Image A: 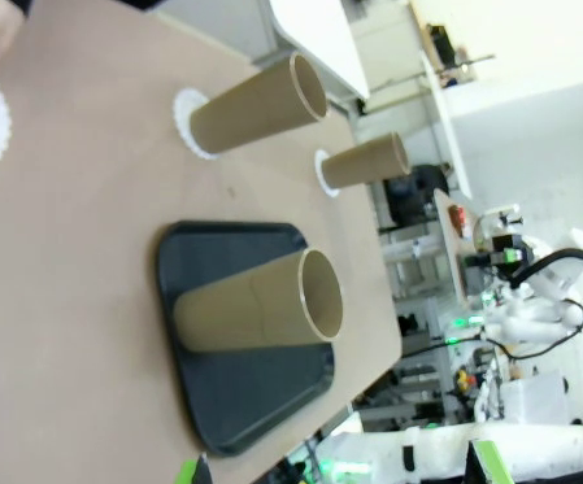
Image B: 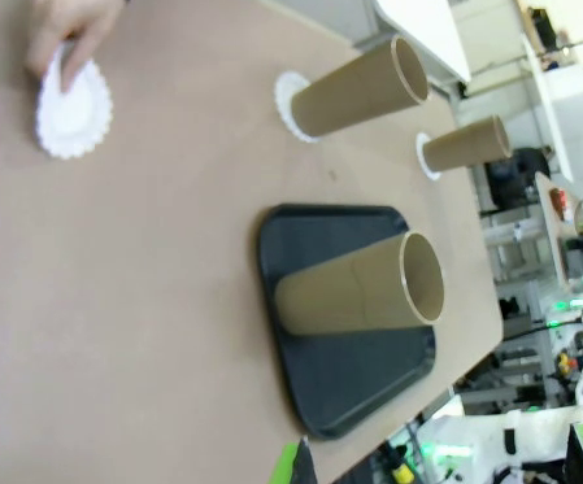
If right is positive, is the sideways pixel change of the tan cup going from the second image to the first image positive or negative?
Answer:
negative
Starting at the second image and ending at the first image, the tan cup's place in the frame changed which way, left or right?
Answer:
left
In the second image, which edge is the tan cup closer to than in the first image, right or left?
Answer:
right
